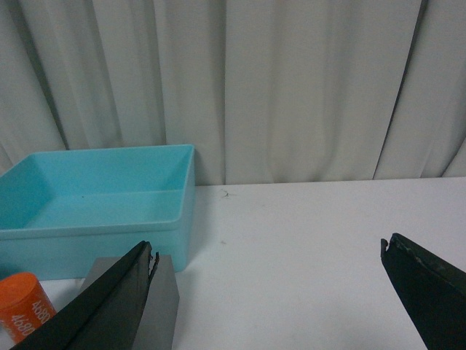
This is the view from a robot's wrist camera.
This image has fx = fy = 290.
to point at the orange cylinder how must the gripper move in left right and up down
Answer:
228 mm to the left, 202 mm down
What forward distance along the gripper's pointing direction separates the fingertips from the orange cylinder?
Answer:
around 119 mm
